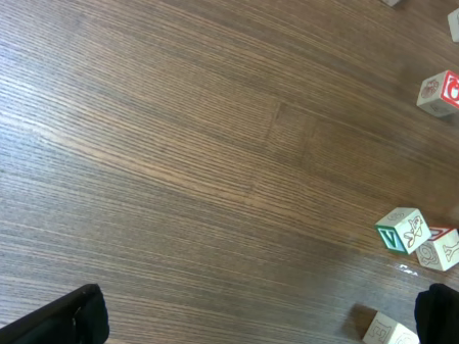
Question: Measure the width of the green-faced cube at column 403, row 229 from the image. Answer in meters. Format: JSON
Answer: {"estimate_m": 0.039}

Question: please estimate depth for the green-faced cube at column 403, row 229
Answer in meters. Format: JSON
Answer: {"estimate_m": 0.285}

